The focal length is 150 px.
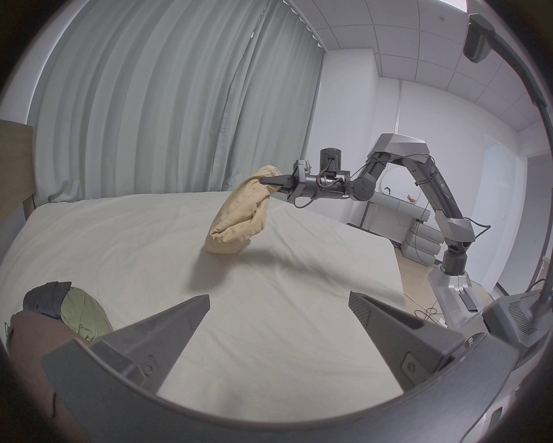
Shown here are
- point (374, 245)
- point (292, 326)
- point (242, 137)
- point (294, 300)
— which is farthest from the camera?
point (242, 137)

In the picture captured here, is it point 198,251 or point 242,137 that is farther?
point 242,137

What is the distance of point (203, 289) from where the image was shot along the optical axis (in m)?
0.302

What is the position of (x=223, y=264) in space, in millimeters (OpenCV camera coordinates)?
(-150, 120, 406)

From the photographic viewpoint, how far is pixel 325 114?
5.952 ft

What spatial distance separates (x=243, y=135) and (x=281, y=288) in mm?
1381

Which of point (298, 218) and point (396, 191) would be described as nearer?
point (298, 218)

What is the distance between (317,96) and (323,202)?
1621 millimetres

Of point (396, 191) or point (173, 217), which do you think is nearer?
point (173, 217)

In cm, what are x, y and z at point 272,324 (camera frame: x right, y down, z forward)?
(-0.7, 20.8, 26.6)

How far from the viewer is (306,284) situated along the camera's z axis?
399 millimetres

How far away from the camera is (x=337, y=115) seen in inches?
68.52

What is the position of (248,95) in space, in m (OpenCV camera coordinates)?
(-0.255, -1.170, 1.123)

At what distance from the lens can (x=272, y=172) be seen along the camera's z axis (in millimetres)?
350

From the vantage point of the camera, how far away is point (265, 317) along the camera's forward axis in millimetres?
279

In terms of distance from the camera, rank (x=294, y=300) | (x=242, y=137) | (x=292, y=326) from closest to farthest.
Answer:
(x=292, y=326) < (x=294, y=300) < (x=242, y=137)

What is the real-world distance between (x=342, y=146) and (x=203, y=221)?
6.540ft

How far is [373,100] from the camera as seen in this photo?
1661mm

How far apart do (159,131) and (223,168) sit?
23.87 inches

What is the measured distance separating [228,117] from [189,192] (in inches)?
28.02

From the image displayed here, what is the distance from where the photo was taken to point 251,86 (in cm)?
108.9

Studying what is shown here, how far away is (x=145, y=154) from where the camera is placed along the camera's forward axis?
29.51 inches

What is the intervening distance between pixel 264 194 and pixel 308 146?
6.805 ft
